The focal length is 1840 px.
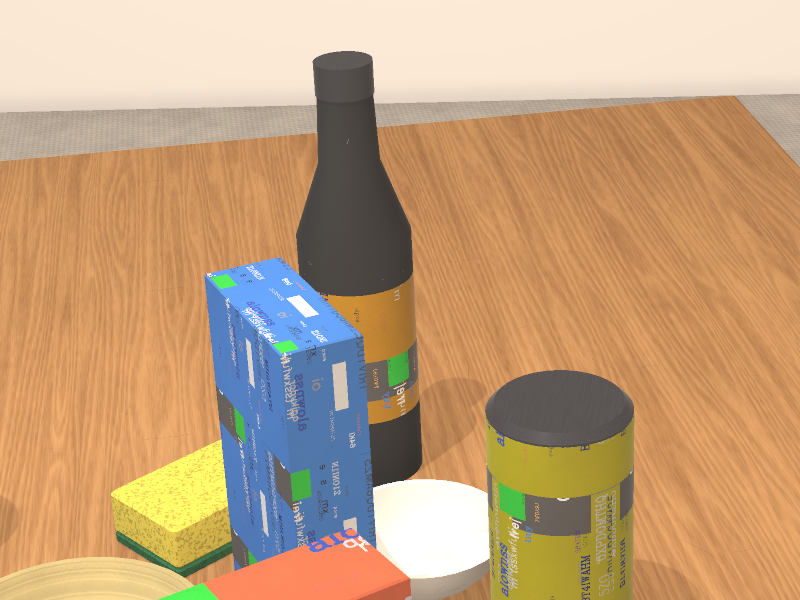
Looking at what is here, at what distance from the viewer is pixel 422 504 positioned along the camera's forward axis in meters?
0.938

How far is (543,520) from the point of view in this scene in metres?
0.806

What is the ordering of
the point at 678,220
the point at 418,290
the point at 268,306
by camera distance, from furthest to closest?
1. the point at 678,220
2. the point at 418,290
3. the point at 268,306

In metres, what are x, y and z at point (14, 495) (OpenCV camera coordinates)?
(-0.210, 0.106, 1.002)

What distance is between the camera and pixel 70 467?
1.027 metres

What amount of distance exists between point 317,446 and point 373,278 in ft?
0.613

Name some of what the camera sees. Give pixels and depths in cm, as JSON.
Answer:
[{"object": "bowl", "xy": [433, 534], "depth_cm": 93.4}]

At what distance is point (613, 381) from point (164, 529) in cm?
30.6

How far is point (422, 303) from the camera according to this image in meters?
1.196

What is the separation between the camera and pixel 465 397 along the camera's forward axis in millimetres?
1078

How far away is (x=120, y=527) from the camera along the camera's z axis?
946mm

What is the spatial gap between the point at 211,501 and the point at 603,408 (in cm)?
22.7

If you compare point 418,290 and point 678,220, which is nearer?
point 418,290

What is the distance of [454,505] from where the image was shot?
93.4 centimetres

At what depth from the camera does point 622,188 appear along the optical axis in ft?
4.451

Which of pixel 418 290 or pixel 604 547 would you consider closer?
pixel 604 547

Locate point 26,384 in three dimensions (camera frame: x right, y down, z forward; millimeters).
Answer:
(-227, 51, 1120)

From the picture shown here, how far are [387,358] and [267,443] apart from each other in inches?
7.20
